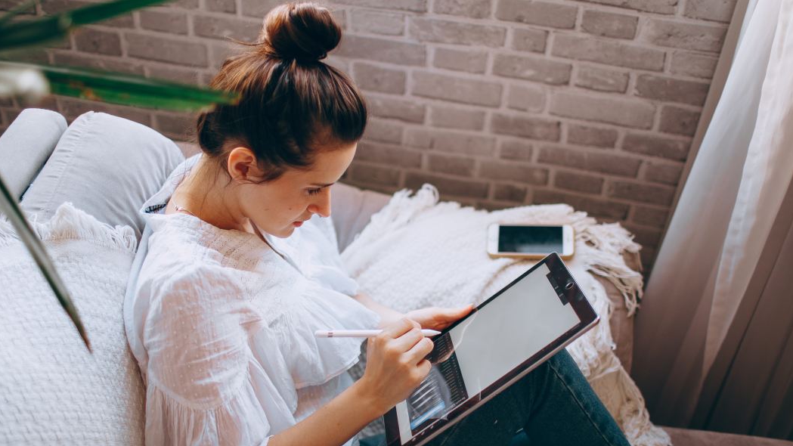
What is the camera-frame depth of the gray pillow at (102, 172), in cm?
107.3
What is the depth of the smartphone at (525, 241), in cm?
137.6
